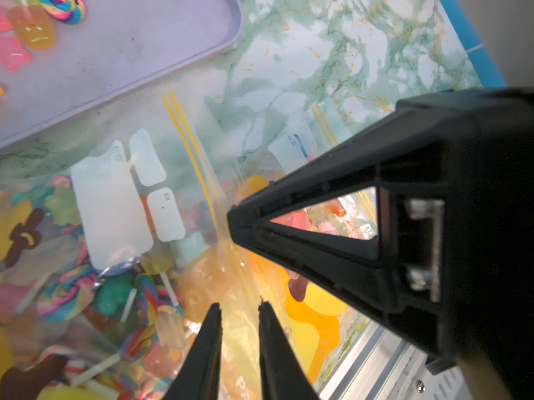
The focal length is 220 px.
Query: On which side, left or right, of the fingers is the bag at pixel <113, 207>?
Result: Left
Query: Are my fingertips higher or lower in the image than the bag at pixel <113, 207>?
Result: Lower
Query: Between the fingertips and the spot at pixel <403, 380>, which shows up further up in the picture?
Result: The fingertips
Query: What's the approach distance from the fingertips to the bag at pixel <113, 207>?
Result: ~4 cm
